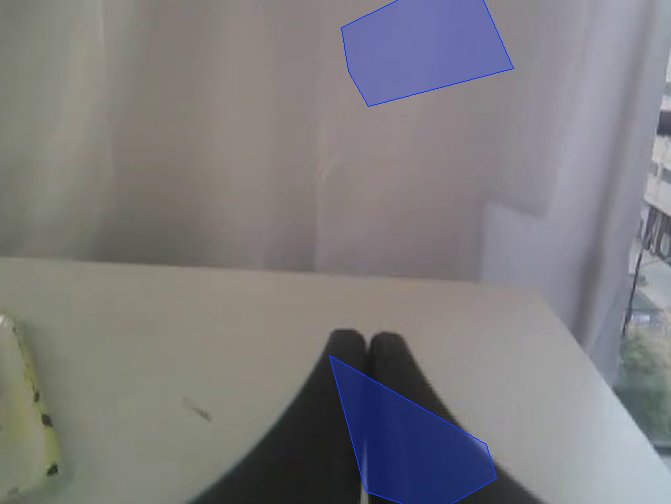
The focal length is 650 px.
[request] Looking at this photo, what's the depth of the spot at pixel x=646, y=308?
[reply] 94.4 in
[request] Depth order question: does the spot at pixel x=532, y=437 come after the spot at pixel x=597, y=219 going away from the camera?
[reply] No
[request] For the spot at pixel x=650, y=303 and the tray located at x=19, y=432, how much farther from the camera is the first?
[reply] 76.4 in
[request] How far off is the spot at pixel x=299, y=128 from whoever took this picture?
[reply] 30.0 in
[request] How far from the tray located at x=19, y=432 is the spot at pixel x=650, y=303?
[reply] 94.4 in
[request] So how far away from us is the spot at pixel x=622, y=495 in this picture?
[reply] 17.8 in
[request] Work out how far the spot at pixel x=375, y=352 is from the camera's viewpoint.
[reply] 3.8 in
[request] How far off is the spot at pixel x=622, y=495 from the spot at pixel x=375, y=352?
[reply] 17.0 in
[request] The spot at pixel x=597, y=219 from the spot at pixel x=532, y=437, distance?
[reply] 16.5 in
